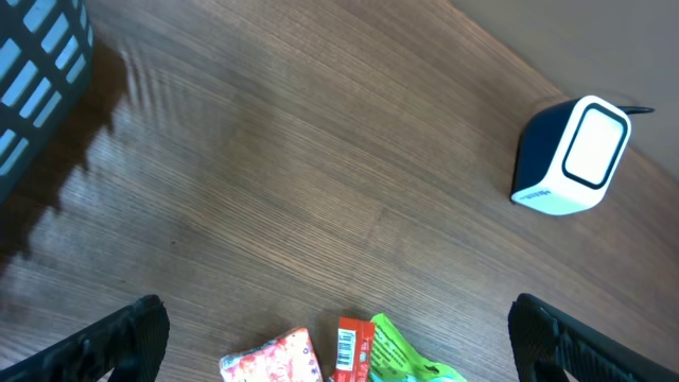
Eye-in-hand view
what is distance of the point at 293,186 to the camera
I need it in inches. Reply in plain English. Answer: Estimated at 13.0 inches.
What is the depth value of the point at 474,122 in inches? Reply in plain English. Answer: The depth is 16.6 inches.
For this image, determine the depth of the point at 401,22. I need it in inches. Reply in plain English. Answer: Roughly 15.8 inches.
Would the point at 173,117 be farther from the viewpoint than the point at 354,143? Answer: No.
